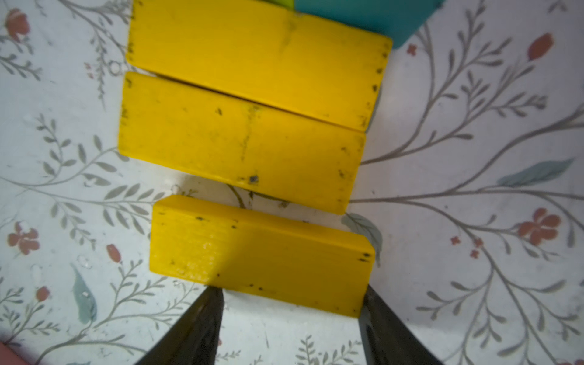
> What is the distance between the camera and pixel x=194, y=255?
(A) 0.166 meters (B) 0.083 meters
B
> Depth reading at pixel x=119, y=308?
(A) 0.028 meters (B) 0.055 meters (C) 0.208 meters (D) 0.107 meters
D
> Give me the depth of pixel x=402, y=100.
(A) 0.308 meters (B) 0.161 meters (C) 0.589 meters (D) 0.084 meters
D
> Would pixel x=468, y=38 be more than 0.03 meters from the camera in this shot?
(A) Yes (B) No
A
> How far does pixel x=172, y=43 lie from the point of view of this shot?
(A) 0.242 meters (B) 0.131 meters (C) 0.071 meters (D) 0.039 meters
C
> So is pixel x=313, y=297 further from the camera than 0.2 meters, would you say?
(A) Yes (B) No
B
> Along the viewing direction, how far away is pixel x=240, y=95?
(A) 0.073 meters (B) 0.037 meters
A
